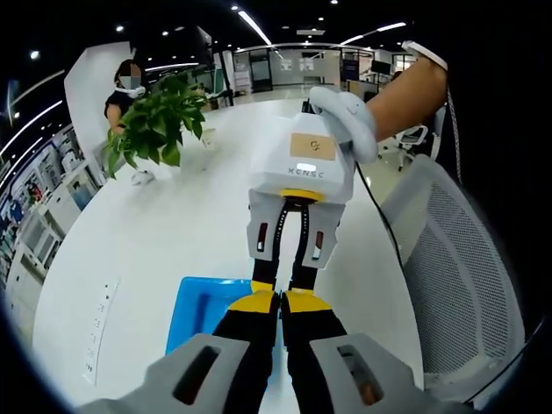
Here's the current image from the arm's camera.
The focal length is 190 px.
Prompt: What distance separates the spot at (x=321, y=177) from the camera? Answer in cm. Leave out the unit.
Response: 9.8

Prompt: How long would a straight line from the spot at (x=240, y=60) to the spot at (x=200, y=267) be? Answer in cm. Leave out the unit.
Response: 657.0

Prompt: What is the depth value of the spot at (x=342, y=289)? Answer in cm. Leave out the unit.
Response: 25.2

